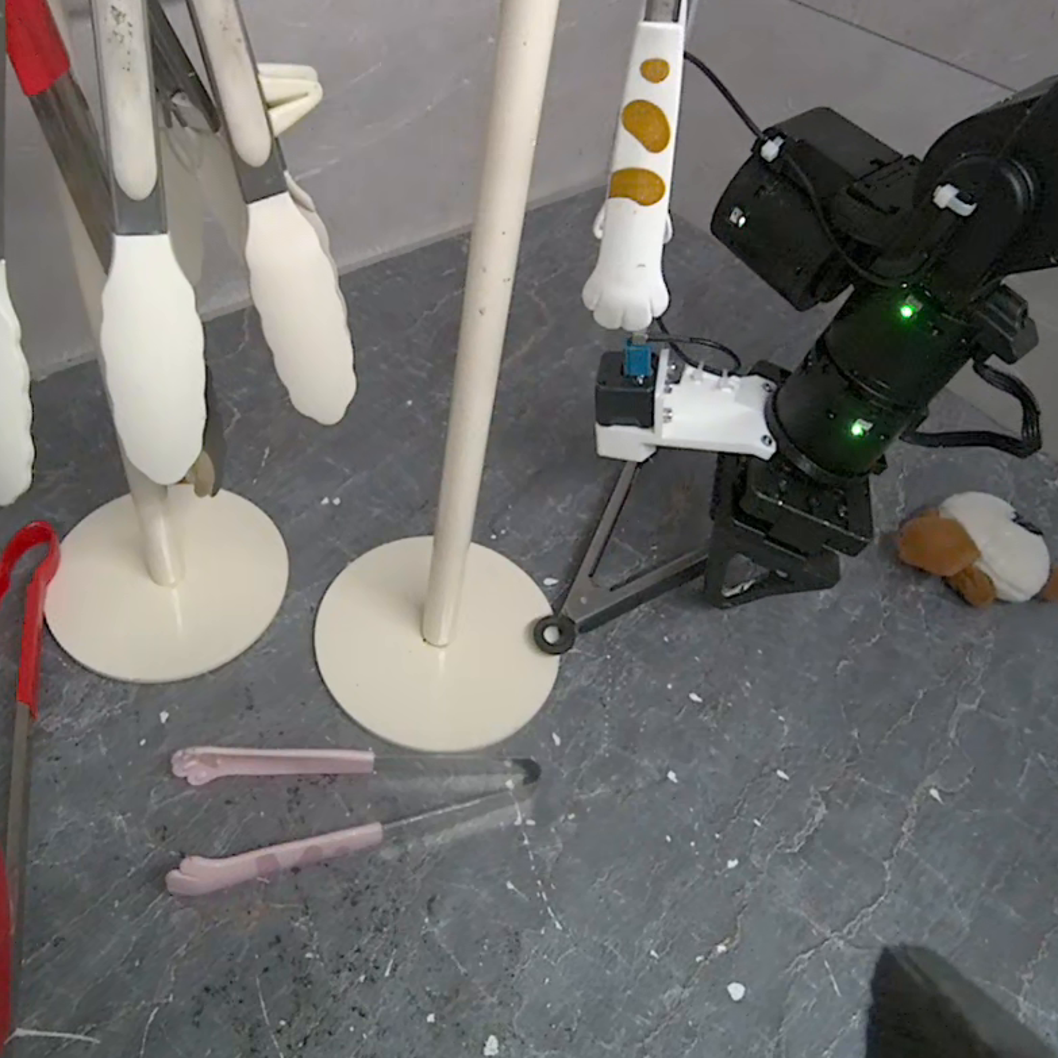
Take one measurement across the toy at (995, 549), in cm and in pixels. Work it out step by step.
Physical size ≈ 5.9 cm
Opposite edges: (964, 598), (1017, 517)
Size in the image = √((1017 − 964)² + (598 − 517)²) = 97 px
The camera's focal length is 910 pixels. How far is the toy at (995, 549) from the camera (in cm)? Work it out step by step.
Depth = focal length × physical size / size in the image = 910 × 5.9 / 97 = 55.4 cm
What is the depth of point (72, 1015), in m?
0.382
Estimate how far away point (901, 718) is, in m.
0.504
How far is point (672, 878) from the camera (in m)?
0.436
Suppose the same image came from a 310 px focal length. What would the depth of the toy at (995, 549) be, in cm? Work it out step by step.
Depth = focal length × physical size / size in the image = 310 × 5.9 / 97 = 18.9 cm
